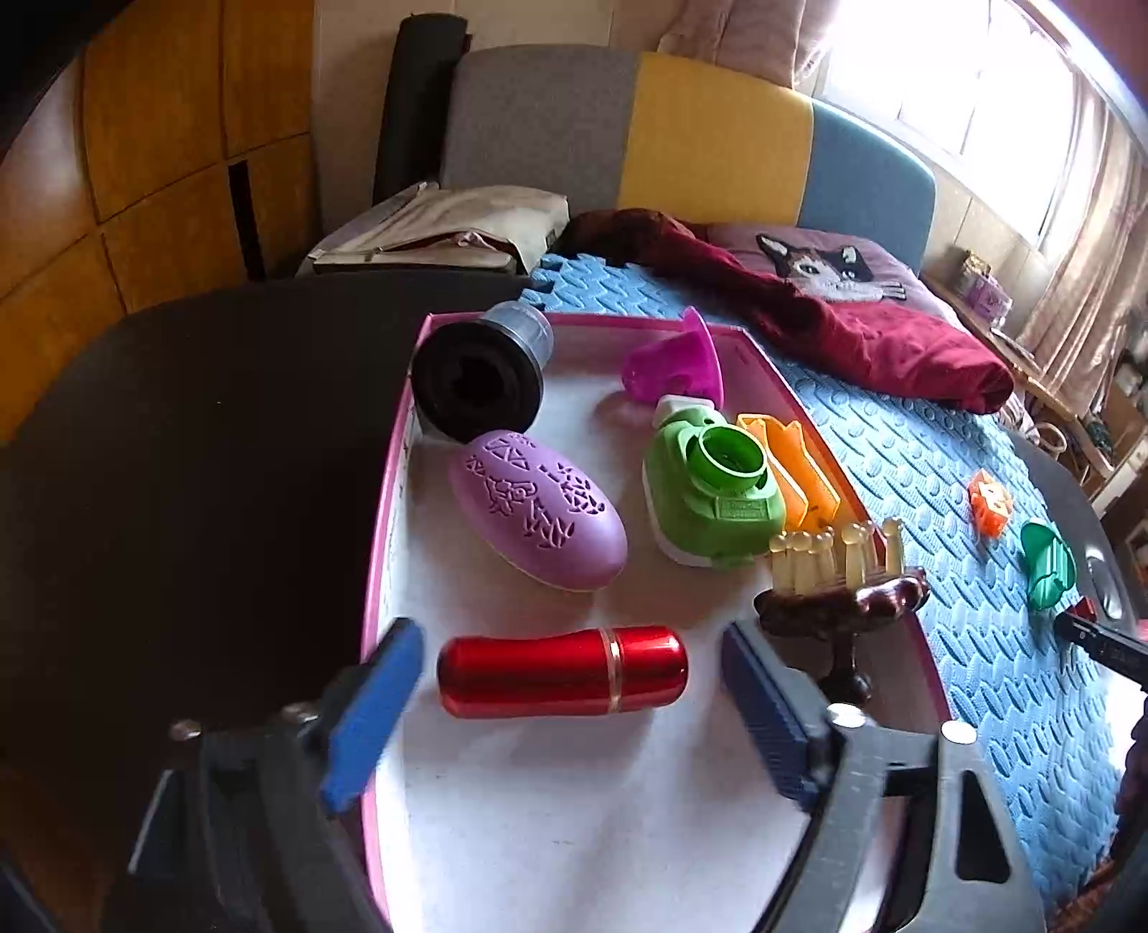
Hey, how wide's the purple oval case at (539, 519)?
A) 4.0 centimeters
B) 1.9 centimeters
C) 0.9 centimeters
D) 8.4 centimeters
A
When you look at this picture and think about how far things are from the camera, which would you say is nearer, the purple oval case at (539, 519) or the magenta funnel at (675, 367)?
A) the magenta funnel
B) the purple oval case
B
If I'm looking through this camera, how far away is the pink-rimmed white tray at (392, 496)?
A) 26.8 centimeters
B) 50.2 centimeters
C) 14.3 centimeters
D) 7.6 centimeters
C
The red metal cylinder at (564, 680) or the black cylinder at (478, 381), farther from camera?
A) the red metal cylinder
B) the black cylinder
B
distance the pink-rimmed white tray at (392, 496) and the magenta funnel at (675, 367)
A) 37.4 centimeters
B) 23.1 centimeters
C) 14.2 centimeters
C
